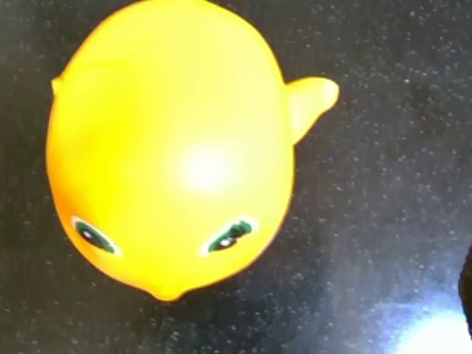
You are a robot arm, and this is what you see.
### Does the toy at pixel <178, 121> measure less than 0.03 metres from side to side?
no

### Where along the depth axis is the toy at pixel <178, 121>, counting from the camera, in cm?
9.9

